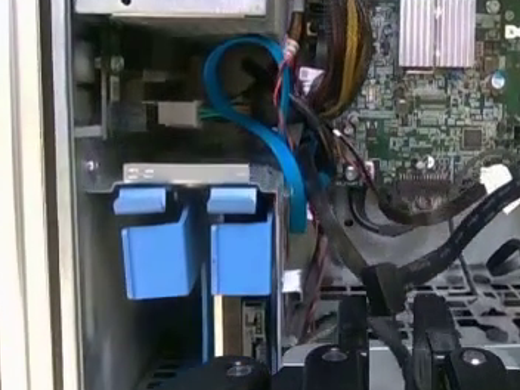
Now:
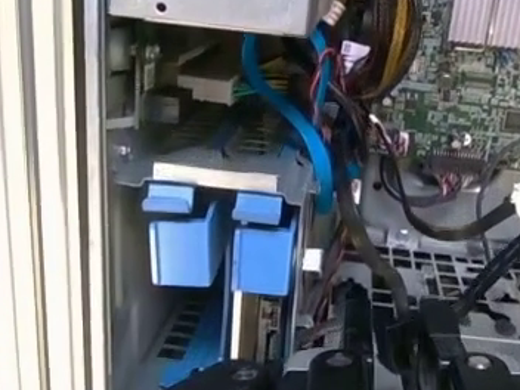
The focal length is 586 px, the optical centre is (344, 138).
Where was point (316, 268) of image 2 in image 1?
[297, 289]
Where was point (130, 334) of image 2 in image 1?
[104, 377]
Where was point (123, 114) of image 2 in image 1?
[90, 124]
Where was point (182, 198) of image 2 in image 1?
[154, 197]
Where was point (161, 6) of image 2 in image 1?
[126, 0]
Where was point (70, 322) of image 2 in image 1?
out of view
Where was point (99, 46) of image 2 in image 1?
[66, 43]
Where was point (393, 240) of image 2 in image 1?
hidden
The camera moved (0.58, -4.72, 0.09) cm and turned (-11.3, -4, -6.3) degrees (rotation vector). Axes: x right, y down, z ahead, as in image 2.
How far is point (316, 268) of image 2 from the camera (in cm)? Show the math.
In image 1: (297, 289)
Lens distortion: small
Corrected for the turn = (297, 289) rotated by (11.3, 4, 6.3) degrees = (329, 166)
Parallax in y = 166 − 268 = -102 px
Pixels from centre = 166 − 138 = 28 px
Depth = (focal length × move down − pixels from centre × move ahead) / parallax = (586 × (-4.72) − 28 × 0.09) / (-102) = (-2765.92 − 2.52) / (-102) = -2768.44 / (-102) = 27.1 cm
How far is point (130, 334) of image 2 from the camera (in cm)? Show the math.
In image 1: (104, 377)
Lens distortion: small
Corrected for the turn = (104, 377) rotated by (11.3, 4, 6.3) degrees = (145, 224)
Parallax in y = 224 − 334 = -110 px
Pixels from centre = 224 − 138 = 86 px
Depth = (focal length × move down − pixels from centre × move ahead) / parallax = (586 × (-4.72) − 86 × 0.09) / (-110) = (-2765.92 − 7.74) / (-110) = -2773.66 / (-110) = 25.2 cm
